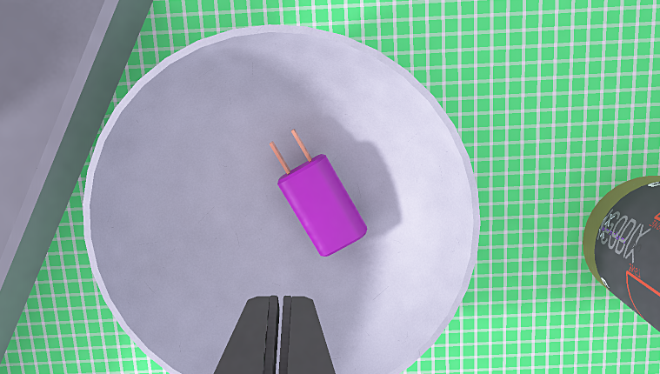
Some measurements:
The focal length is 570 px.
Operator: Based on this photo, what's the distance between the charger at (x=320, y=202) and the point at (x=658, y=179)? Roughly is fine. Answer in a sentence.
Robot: They're about 0.17 m apart.
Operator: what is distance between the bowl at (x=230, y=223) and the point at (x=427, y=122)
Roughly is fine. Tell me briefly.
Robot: Best guess: 0.12 m.
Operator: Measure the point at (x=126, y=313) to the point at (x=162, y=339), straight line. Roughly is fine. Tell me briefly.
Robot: Looks like 0.02 m.
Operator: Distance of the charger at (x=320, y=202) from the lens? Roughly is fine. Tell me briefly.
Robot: 0.28 m or so.
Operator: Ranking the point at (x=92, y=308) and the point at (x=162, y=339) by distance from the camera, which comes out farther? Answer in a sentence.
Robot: I'd go with the point at (x=92, y=308).
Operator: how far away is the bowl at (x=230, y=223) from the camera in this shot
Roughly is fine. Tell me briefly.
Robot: About 0.31 m.
